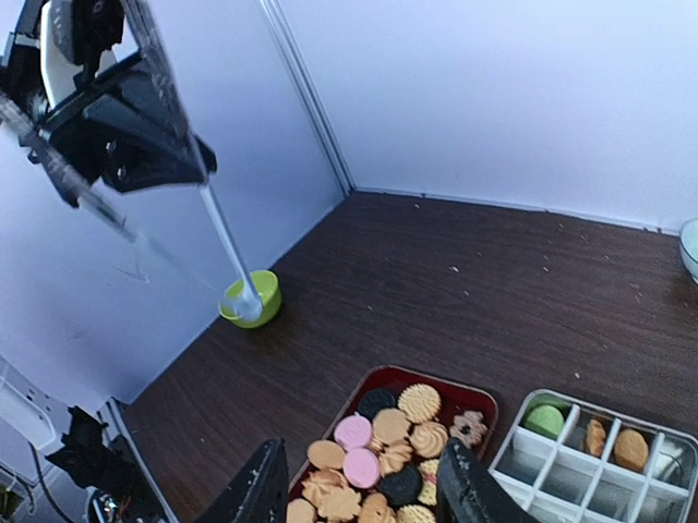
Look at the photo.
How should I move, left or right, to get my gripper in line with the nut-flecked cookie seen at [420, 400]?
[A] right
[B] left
A
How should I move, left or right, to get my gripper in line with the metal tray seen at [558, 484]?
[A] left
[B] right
B
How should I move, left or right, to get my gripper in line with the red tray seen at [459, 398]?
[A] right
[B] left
A
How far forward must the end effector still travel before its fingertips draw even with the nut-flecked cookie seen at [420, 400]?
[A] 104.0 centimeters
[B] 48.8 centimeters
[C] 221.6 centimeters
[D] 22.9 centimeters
D
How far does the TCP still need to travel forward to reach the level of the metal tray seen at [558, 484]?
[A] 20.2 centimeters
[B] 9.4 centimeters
B
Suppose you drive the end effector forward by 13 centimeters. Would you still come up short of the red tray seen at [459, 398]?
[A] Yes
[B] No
A
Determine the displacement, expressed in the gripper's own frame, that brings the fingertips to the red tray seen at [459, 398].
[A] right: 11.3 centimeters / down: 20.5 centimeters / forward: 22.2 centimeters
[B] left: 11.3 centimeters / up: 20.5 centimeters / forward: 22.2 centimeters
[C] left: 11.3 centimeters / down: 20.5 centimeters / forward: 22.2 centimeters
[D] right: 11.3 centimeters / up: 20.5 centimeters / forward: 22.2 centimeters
A
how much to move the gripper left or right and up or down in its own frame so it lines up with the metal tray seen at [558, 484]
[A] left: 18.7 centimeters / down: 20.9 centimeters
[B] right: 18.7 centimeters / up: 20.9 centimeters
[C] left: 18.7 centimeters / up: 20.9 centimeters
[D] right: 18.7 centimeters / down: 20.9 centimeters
D
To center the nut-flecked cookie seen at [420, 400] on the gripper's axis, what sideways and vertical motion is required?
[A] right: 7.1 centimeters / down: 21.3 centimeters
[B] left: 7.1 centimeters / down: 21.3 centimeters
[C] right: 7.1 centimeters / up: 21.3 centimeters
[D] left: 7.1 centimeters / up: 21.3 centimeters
A
